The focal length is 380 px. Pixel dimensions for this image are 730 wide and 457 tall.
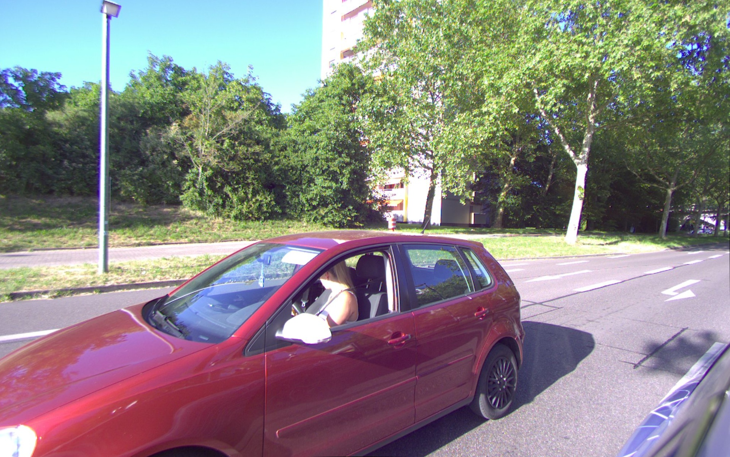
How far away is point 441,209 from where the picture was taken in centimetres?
4492

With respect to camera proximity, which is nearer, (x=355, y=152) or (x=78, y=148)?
(x=78, y=148)

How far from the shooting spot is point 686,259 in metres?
17.8

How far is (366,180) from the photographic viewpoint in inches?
951

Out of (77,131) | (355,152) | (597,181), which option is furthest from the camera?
(597,181)

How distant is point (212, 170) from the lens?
19377 mm

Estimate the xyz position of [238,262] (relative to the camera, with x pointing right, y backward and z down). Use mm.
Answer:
(-895, -2792, 276)

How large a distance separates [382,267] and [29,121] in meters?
20.0

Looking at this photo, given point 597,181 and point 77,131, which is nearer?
point 77,131

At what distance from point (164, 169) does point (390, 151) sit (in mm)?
12039

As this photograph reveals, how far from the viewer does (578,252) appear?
754 inches

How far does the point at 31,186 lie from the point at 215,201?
25.8ft

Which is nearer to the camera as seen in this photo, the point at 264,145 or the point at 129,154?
the point at 129,154

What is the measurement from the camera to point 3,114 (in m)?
16.0

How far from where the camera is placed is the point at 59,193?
57.6 feet

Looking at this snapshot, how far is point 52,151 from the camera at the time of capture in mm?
17461

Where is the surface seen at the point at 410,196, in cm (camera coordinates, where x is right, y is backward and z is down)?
(647, -4818, -343)

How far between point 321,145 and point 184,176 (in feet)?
25.5

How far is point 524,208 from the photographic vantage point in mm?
39725

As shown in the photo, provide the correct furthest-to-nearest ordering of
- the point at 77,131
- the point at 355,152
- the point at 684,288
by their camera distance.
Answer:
1. the point at 355,152
2. the point at 77,131
3. the point at 684,288

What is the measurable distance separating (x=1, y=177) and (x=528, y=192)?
41.4 m

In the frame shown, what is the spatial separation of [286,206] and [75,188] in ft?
32.6

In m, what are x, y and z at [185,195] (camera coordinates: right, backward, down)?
(-8.57, -18.52, -1.32)
